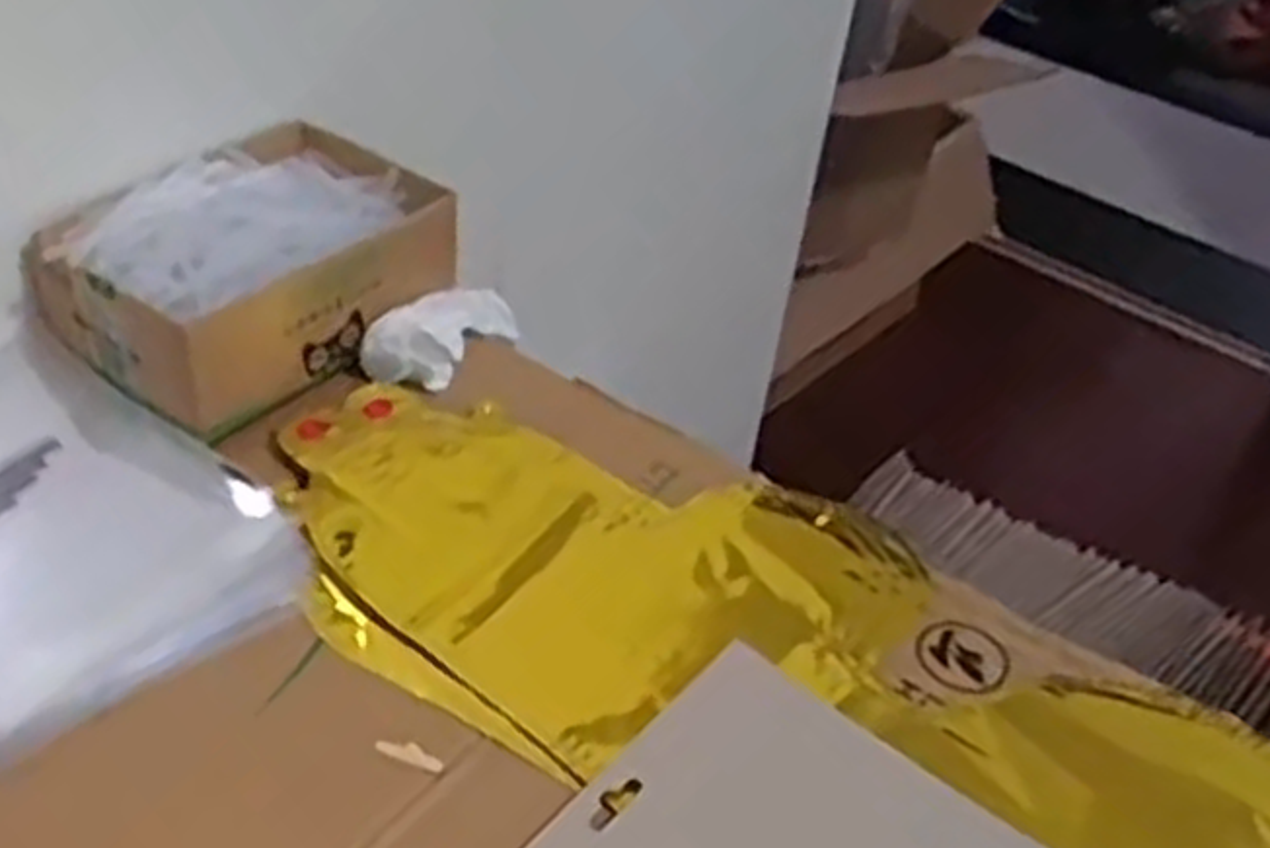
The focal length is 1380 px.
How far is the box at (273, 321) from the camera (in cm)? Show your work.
Edge pixels: (97, 376), (439, 183)
Actual size ≈ 20.2 cm
Size in pixels = sqrt((439 - 97)^2 + (376 - 183)^2) = 393 px
Distance = focal length * actual size / size in pixels = 1380 * 20.2 / 393 = 70.9 cm
